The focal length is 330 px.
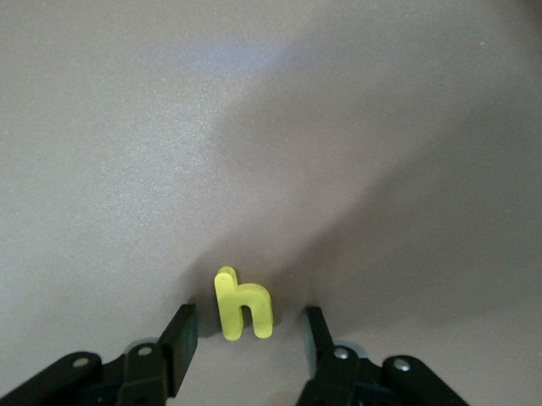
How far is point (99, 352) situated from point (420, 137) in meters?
0.18

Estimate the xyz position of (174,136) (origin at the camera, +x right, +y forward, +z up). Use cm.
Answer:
(-4.2, 14.1, 2.9)

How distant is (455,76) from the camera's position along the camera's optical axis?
12.8 cm

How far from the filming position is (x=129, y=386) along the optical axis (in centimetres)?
8.9

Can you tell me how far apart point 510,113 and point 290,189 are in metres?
0.09

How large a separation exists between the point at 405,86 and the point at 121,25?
0.12 m

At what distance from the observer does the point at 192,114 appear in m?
0.14

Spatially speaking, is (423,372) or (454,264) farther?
(454,264)

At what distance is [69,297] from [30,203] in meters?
0.05

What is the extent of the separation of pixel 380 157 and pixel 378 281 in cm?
5.6

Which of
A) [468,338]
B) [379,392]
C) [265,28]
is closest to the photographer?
[379,392]

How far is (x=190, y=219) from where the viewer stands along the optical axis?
0.487 feet

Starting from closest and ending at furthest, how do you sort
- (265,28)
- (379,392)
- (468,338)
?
(379,392), (265,28), (468,338)

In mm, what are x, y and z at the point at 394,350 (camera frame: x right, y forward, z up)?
(59, 154, -70)

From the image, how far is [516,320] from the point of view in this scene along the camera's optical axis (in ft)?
0.48

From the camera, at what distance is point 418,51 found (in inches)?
5.00

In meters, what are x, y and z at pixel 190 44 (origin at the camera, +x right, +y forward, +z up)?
(-0.033, 0.133, 0.064)

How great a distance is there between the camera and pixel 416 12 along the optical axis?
12.4 centimetres

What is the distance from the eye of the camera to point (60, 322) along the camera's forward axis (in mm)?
165

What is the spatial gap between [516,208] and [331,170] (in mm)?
79

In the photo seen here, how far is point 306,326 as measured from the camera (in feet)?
0.48

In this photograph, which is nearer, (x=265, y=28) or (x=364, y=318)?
(x=265, y=28)
